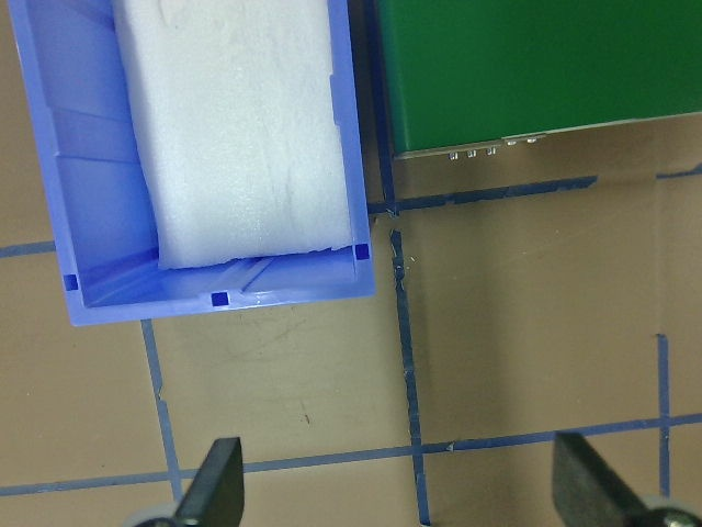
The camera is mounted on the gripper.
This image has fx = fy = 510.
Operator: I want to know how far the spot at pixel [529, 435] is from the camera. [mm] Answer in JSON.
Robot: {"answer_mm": 495}
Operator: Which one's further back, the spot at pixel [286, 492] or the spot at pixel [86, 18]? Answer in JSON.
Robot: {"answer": "spot at pixel [286, 492]"}
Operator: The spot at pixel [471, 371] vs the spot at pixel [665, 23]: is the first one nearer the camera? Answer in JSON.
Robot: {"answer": false}
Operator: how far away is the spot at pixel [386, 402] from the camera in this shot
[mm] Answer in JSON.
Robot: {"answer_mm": 490}
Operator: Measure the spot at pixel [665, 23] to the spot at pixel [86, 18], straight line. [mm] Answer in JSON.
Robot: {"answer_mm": 416}
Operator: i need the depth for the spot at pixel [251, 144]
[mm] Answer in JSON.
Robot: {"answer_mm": 400}
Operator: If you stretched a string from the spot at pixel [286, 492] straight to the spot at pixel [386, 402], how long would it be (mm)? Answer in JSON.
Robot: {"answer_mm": 137}
